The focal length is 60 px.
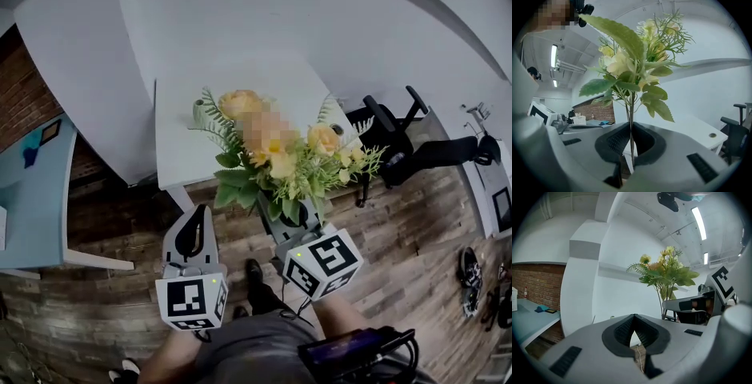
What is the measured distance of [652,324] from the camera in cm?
6.4

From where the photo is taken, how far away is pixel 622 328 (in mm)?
65

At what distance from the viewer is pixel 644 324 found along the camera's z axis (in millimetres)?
71

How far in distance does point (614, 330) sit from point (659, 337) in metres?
0.05

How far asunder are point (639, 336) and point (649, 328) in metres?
0.04

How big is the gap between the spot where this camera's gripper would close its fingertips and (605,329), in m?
0.07

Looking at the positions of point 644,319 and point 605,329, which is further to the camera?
point 644,319

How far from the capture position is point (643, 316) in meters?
0.09

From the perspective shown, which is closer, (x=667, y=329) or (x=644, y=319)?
(x=667, y=329)

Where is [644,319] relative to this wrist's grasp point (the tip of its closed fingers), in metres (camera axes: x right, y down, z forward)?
(0.010, -0.005, -0.032)

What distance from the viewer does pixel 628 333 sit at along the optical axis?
0.259 feet

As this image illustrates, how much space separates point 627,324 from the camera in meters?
0.08

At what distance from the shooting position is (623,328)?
6.8 centimetres

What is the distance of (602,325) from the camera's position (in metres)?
0.06

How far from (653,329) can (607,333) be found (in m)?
0.05

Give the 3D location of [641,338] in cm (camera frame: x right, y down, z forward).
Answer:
(1.6, 8.4, 7.6)

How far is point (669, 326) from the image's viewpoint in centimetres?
5.5

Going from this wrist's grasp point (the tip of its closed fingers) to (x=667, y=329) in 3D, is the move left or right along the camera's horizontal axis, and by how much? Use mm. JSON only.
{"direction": "right", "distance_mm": 33}

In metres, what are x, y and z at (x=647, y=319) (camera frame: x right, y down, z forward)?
(0.024, 0.049, 0.077)

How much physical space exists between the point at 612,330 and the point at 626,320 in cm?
2.9

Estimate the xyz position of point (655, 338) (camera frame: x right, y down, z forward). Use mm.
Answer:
(26, 56, 47)
